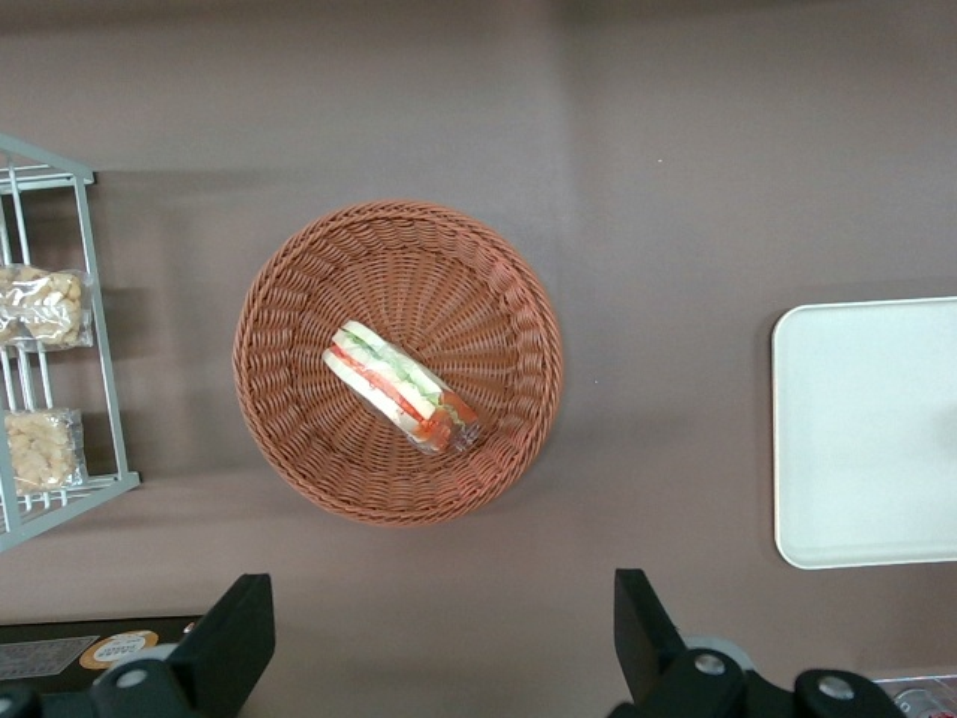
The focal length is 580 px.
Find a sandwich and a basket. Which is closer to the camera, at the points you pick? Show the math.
Sandwich: pixel (402, 386), depth: about 47.7 cm
Basket: pixel (299, 299), depth: about 55.0 cm
Comparison: 47.7 < 55.0
Closer: sandwich
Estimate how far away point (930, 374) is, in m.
0.57
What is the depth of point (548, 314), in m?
0.51
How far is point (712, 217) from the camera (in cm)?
56.2
